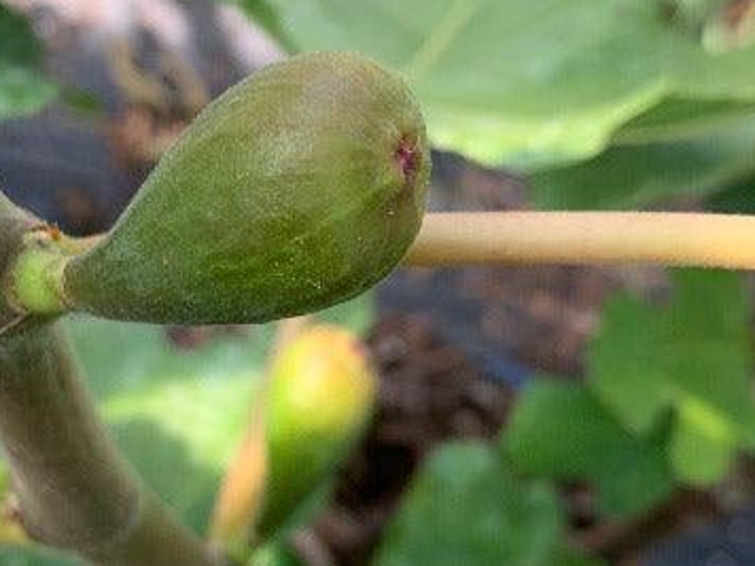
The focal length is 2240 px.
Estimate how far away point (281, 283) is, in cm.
25.6
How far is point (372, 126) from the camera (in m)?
0.254
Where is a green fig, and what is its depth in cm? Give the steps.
Pixel: (261, 202)
Opposite edges: (28, 308), (423, 121)
Span in pixels = √((423 - 28)² + (308 - 121)²) = 437 px
Real span ≈ 5.0 cm
Distance = focal length · real span / span in pixels = 2240 · 5.0 / 437 = 25.6 cm
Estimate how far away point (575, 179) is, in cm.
41.7
